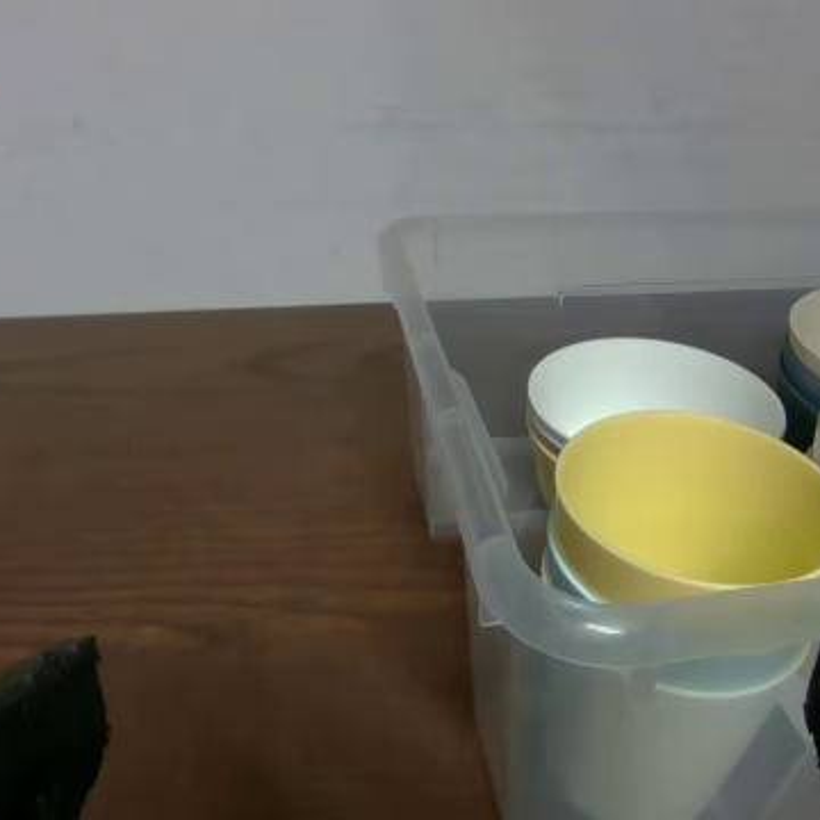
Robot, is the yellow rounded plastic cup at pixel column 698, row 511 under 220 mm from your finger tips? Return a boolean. True
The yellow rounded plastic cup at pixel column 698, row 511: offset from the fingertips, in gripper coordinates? Right: 79 mm / down: 54 mm / forward: 119 mm
